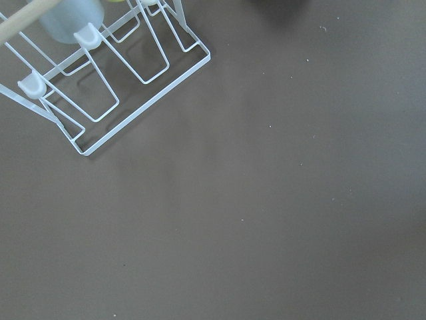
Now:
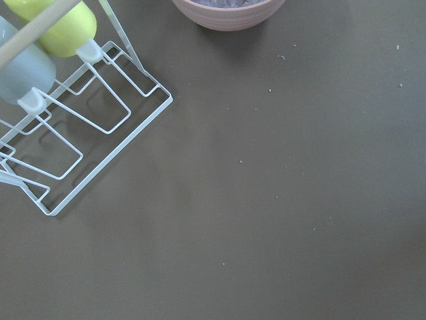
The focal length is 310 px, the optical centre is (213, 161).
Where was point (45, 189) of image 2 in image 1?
[81, 129]
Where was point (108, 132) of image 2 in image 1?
[145, 82]
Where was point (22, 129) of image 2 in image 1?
[64, 69]
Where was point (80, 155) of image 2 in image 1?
[117, 101]
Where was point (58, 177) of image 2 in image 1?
[94, 119]
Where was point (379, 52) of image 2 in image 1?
[422, 35]
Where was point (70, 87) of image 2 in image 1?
[113, 33]
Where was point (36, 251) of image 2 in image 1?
[67, 186]
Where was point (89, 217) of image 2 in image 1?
[119, 161]
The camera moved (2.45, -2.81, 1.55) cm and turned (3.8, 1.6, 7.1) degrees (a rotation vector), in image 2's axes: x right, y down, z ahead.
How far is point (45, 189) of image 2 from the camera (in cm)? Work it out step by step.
Same point in image 1: (81, 129)
Lens distortion: small
Corrected for the turn = (81, 129) rotated by (-3.8, -1.6, -7.1) degrees = (69, 167)
Shift in x = 69 - 45 = 24 px
Pixels from centre = 69 - 213 = -144 px
Depth = (focal length × move right - pixels from centre × move ahead) / shift = (310 × 2.45 - (-144) × 1.55) / 24 = (759.5 - (-223.2)) / 24 = 982.7 / 24 = 40.9 cm
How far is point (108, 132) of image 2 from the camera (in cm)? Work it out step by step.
Same point in image 1: (145, 82)
Lens distortion: small
Corrected for the turn = (145, 82) rotated by (-3.8, -1.6, -7.1) degrees = (129, 112)
Shift in x = 129 - 108 = 21 px
Pixels from centre = 129 - 213 = -84 px
Depth = (focal length × move right - pixels from centre × move ahead) / shift = (310 × 2.45 - (-84) × 1.55) / 21 = (759.5 - (-130.2)) / 21 = 889.7 / 21 = 42.4 cm
